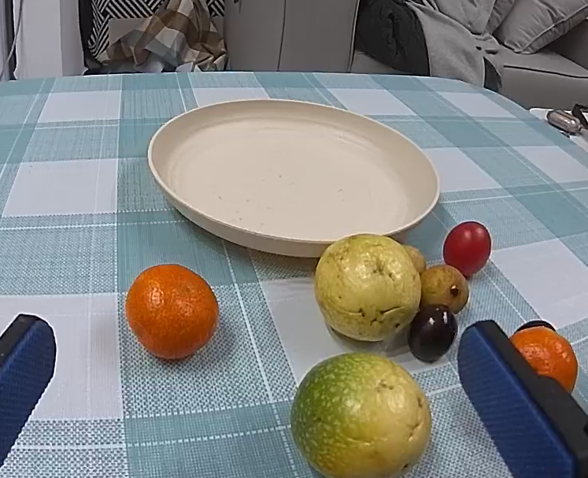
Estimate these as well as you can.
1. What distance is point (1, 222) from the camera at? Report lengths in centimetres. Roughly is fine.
26 centimetres
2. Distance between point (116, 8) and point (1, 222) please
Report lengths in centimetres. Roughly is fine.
149 centimetres
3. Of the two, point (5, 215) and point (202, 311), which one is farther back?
point (5, 215)
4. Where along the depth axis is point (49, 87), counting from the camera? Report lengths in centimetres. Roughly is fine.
44 centimetres
